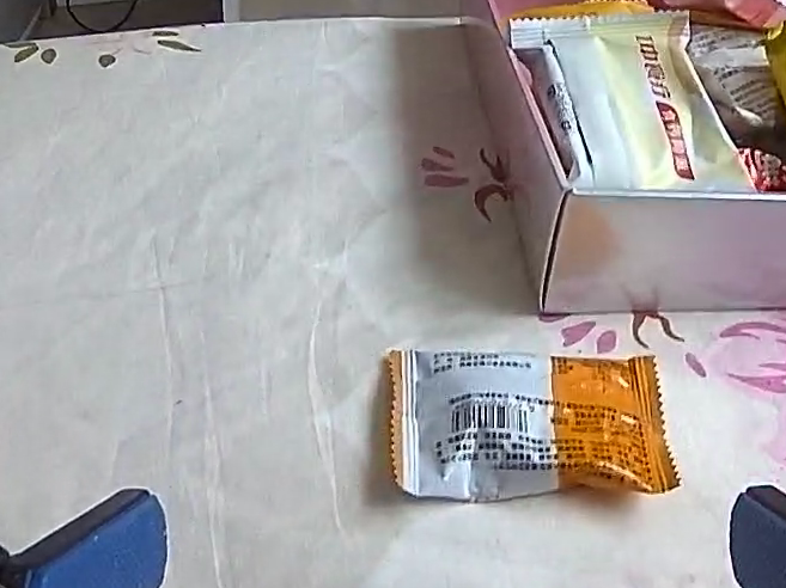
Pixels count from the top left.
> If the image were rotated by four quarter turns, would the pink box @ (695,267) sit on the left or right?
Right.
> If the camera swivels sideways, in which direction, right or left, is the silver-and-orange packet @ (528,428) lost before it is ever centred?
Left.
